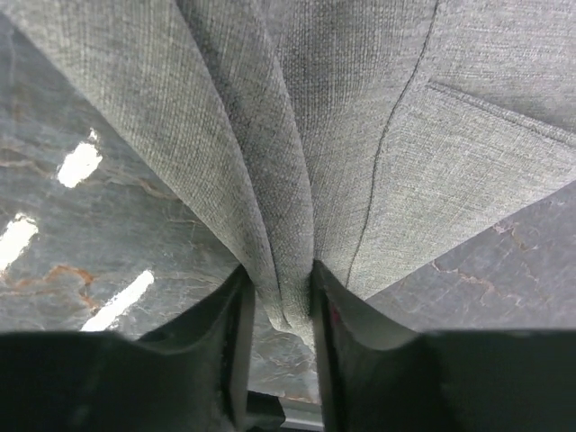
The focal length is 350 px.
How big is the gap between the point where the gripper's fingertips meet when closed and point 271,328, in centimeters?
5.5

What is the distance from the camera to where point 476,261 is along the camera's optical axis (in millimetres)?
222

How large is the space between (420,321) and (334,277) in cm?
16.2

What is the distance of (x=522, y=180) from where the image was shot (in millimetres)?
175

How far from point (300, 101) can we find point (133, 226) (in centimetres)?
7.1

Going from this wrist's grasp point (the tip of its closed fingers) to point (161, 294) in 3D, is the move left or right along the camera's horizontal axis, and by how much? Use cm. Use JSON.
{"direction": "left", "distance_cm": 5.0}

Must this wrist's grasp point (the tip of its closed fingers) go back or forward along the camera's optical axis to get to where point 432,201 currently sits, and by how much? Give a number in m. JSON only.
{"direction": "forward", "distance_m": 0.019}

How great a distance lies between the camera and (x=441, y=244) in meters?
0.189

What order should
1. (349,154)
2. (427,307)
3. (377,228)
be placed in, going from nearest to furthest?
(349,154)
(377,228)
(427,307)

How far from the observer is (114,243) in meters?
0.122

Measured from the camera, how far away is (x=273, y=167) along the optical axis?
0.116m

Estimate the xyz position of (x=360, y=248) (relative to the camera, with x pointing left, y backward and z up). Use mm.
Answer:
(-36, -171, -15)

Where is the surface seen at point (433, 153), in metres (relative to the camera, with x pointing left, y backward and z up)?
(-0.064, -0.152, 0.028)

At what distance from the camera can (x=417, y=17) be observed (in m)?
0.112

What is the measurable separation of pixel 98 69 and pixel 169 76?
0.054 ft

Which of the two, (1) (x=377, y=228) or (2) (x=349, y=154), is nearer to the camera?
(2) (x=349, y=154)

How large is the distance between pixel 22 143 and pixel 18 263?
44 mm

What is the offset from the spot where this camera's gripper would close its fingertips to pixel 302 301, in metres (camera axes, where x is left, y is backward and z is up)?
(-0.009, -0.002, -0.016)

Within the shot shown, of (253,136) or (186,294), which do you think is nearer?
(253,136)

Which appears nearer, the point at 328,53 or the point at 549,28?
the point at 328,53

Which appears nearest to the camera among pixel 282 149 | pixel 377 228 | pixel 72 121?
pixel 72 121

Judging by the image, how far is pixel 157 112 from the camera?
94 mm

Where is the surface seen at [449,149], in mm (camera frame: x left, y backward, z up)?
(-72, -154, 30)

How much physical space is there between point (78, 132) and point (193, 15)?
0.045 metres

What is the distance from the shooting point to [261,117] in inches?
4.22

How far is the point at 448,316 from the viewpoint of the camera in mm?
259
